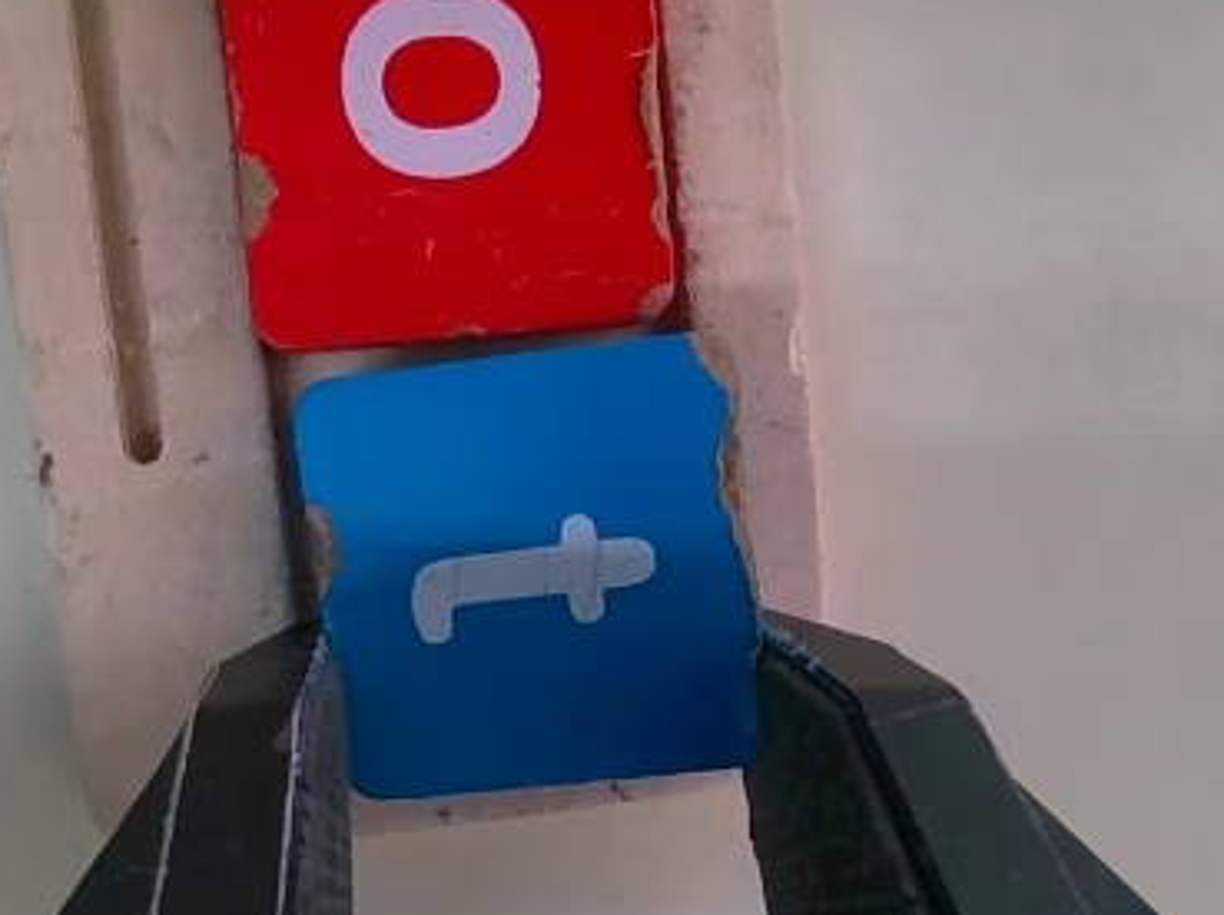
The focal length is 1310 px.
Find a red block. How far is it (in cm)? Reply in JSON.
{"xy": [442, 61], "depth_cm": 9.3}
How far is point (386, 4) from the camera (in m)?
0.093
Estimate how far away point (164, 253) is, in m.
0.097
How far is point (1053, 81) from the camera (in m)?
0.102
